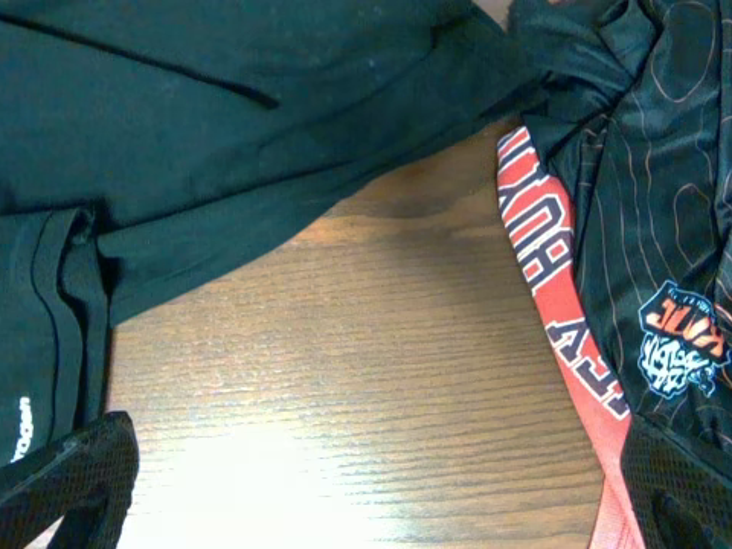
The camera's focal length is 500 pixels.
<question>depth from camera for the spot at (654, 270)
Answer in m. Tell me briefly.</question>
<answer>Close to 0.254 metres.</answer>
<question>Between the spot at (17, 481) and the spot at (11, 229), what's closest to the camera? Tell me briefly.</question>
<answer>The spot at (17, 481), by the look of it.</answer>
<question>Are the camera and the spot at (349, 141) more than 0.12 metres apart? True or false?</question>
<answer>True.</answer>
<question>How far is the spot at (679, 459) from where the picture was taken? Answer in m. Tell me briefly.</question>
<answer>Approximately 0.077 metres.</answer>
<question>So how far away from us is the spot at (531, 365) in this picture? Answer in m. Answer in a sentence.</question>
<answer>That's 0.274 metres.</answer>
